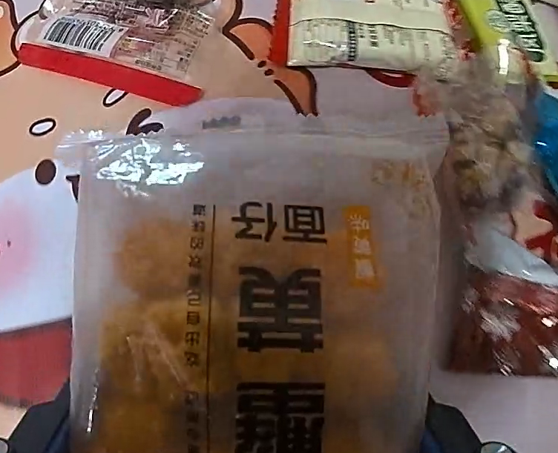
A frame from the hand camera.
Query: What depth would a depth sensor at the camera report for the point at column 136, row 263?
Options: 9.2 cm | 15.5 cm | 5.5 cm | 3.3 cm
Result: 9.2 cm
Query: Say the depth of the point at column 271, row 364.
Options: 1.6 cm | 4.9 cm | 8.7 cm | 2.8 cm
Result: 8.7 cm
Query: Determine the distance from the point at column 524, row 24 to the point at column 35, row 276.
Options: 23.3 cm | 38.2 cm | 62.5 cm | 14.2 cm
Result: 23.3 cm
Query: Can you measure the point at column 404, row 76 to the point at column 132, row 141?
Options: 19.5 cm | 12.6 cm | 8.1 cm | 5.2 cm
Result: 12.6 cm
Query: What's the distance to the point at column 35, row 276 from the camera position?
Options: 8.4 cm | 14.7 cm
Result: 14.7 cm
Query: The point at column 524, row 24 vs the point at column 132, row 141: is the first one farther from the camera?
Options: No | Yes
Result: Yes
Query: How far apart are the point at column 271, row 364 and the point at column 291, row 423 in real space, point to point? (in cm)
Result: 1.3 cm.
